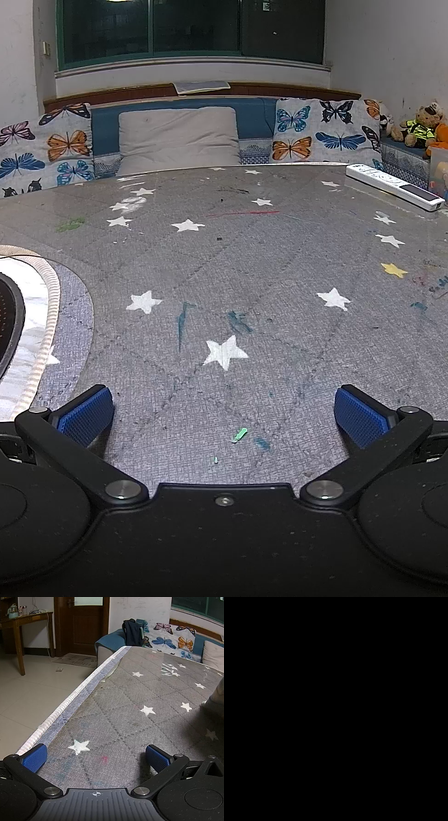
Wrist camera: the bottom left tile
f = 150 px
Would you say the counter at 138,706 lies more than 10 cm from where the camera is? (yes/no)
yes

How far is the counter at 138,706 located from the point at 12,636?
314 cm

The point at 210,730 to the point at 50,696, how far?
145 cm

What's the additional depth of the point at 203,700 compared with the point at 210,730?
7 cm

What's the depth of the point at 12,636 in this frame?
228 cm

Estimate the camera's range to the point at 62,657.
232 cm

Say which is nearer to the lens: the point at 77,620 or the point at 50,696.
the point at 50,696

